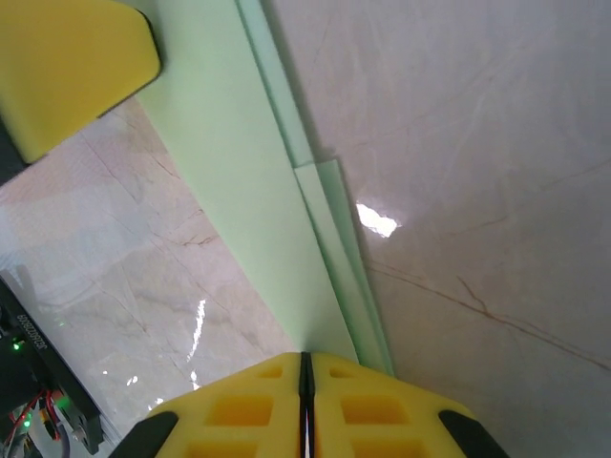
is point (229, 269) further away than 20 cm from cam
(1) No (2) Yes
(1) No
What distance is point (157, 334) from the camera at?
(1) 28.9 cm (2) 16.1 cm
(2) 16.1 cm
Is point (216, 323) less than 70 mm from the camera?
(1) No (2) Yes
(1) No
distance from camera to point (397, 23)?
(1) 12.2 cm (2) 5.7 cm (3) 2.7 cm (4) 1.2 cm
(2) 5.7 cm
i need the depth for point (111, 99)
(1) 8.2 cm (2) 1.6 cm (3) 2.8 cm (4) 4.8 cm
(1) 8.2 cm
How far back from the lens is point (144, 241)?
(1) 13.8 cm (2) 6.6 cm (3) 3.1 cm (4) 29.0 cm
(1) 13.8 cm
